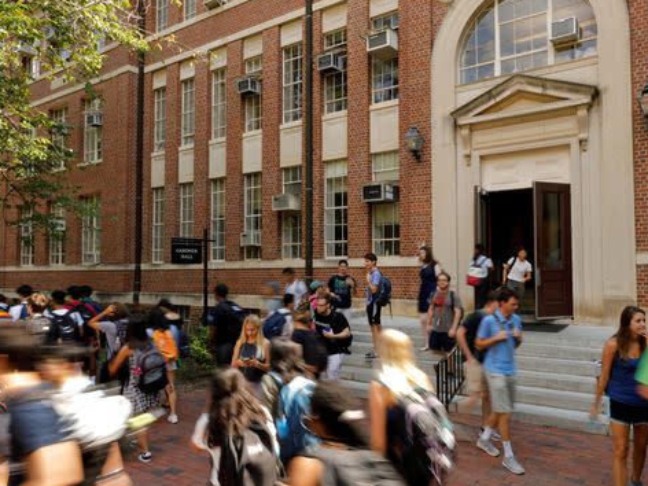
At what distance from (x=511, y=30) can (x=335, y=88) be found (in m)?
5.05

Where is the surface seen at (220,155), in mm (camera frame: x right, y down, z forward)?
(-3256, -2796, 17846)

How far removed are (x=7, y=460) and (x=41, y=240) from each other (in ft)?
76.5

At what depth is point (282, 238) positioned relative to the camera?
16.1 meters

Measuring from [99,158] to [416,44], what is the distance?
1371cm

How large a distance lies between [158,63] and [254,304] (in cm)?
957

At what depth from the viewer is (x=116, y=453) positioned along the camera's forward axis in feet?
11.0

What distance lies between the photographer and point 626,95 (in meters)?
10.1

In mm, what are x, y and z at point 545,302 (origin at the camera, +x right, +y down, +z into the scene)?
(4420, 1188, 10276)

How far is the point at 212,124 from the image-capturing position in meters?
18.2

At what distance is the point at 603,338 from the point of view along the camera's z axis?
29.4 feet

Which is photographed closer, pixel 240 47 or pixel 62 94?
pixel 240 47

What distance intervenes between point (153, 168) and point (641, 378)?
727 inches

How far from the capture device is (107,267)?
67.6 feet

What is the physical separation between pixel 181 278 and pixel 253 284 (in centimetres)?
323

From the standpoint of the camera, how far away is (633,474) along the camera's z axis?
4854mm

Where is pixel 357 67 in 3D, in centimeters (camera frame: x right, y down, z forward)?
(94, -464, 1437)

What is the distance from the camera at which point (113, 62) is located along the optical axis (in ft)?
69.4

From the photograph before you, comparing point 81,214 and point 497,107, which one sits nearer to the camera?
point 497,107

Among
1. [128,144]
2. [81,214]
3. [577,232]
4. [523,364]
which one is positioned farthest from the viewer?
[128,144]

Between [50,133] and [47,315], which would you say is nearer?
[47,315]

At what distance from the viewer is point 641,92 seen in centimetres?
978

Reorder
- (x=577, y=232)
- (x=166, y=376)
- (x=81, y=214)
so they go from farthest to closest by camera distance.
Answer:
(x=81, y=214), (x=577, y=232), (x=166, y=376)
